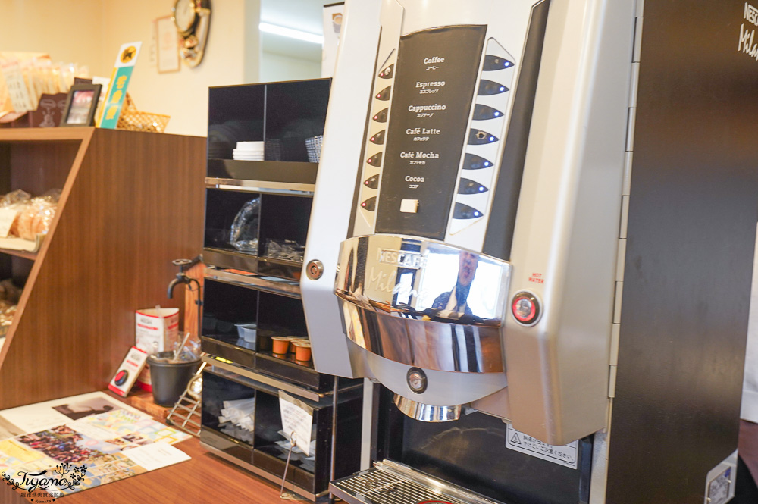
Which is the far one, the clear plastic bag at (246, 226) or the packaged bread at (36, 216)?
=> packaged bread
